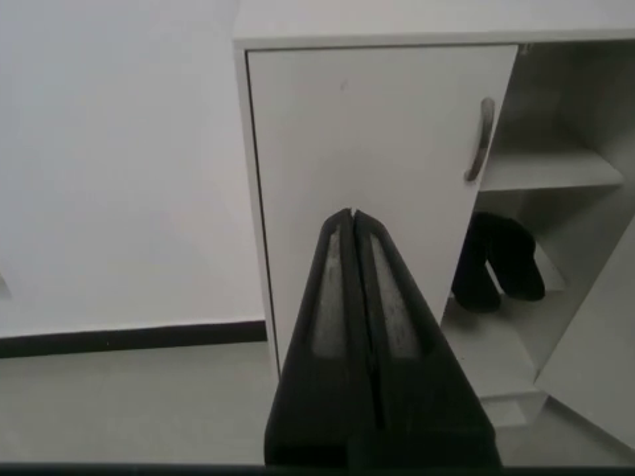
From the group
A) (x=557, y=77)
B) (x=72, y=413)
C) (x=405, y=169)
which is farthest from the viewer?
(x=72, y=413)

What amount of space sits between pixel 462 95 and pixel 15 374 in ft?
3.668

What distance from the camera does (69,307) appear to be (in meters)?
0.951

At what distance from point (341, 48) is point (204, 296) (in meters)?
0.715

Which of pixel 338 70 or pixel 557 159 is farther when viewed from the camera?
pixel 557 159

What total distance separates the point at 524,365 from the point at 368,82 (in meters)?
0.720

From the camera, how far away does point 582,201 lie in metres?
0.694

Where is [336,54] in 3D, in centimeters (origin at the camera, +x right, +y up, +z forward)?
(1.6, 16.1, 38.2)

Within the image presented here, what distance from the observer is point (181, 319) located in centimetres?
100.9

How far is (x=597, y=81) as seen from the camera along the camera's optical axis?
2.144ft

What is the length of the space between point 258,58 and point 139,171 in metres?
0.463

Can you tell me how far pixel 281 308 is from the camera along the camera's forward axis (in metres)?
0.583

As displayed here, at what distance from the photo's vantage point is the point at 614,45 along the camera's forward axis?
2.006 feet

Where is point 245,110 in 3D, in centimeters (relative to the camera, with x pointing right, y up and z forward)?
(-6.6, 11.6, 39.6)

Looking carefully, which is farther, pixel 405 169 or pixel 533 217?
pixel 533 217

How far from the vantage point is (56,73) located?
644 mm

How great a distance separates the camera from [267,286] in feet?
1.788

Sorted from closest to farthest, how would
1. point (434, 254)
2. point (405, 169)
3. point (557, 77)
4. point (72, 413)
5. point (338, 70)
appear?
point (338, 70) → point (405, 169) → point (434, 254) → point (557, 77) → point (72, 413)

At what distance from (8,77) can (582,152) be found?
864mm

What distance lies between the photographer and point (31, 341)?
99.7 cm

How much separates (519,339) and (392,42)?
74.6 centimetres

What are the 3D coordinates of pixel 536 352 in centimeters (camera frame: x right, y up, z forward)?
(42.7, -22.4, 84.5)
